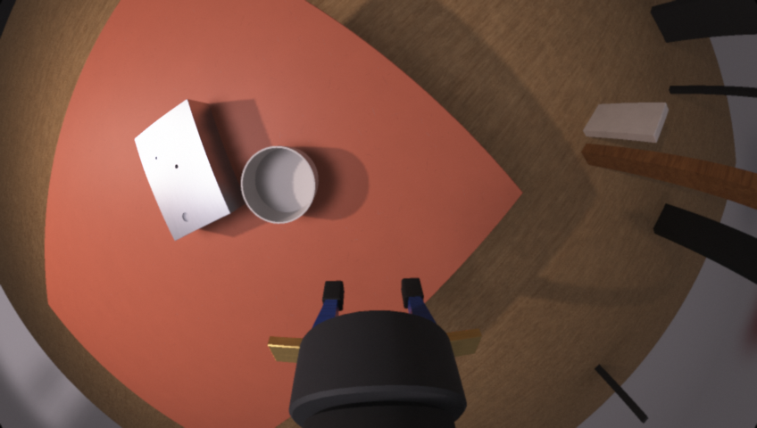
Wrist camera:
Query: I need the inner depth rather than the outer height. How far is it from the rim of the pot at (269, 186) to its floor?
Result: about 5.0 cm
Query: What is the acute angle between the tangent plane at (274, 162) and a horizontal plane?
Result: about 0 degrees
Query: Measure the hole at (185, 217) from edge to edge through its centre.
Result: about 1.5 cm
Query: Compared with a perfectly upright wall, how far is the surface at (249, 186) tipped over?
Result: about 2 degrees
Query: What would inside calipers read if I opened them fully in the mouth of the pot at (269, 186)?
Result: about 10.8 cm
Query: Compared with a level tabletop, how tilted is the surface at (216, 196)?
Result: about 1 degree
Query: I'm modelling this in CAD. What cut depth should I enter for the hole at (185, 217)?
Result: about 0.4 cm
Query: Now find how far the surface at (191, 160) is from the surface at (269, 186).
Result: about 13.5 cm
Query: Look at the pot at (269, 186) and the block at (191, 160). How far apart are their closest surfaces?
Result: about 2.4 cm
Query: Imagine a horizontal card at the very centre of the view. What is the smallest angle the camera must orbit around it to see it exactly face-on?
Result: about 16 degrees
